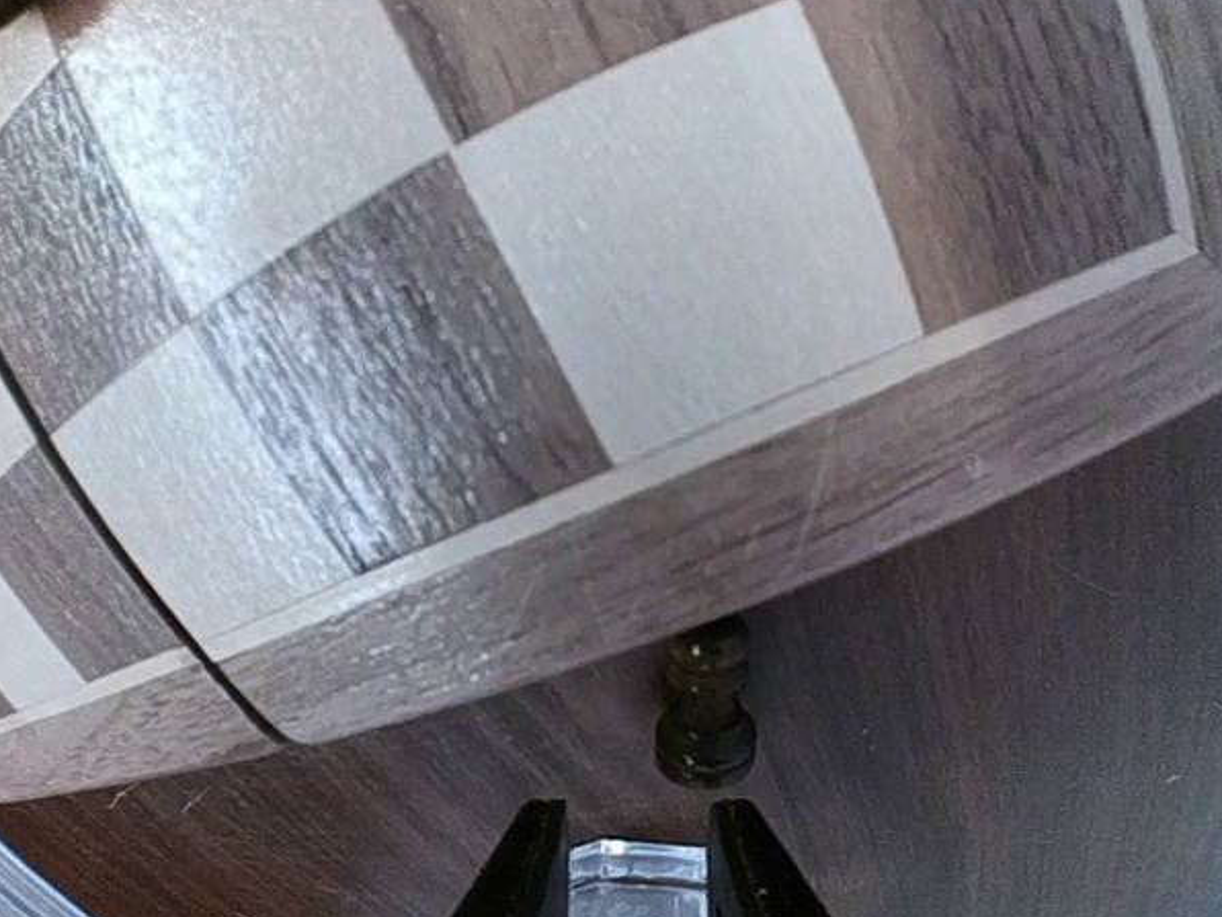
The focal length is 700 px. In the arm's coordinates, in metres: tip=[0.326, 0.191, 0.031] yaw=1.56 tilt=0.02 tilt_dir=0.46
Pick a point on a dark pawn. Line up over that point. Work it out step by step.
Dark pawn: at (704, 704)
Going straight down, the gripper lands at: (636, 727)
Gap right in the image ≈ 0.011 m
Gap up in the image ≈ 0.015 m
Image right, in the arm's axes = (cos(yaw), sin(yaw)) = (cos(1.56), sin(1.56)) = (0.011, 1.000)
Image up, in the arm's axes = (-sin(yaw), cos(yaw)) = (-1.000, 0.011)
Move = gap right × image right + gap up × image up = 0.011 × (0.011, 1.000) + 0.015 × (-1.000, 0.011) = (-0.015, 0.011) m
Target = tip + move = (0.326, 0.191) + (-0.015, 0.011) = (0.311, 0.202) m
Distance to move = √((-0.015)² + 0.011²) = 0.019 m
Lined up before the move (within 0.02 m)? 0.019 < 0.02, so yes
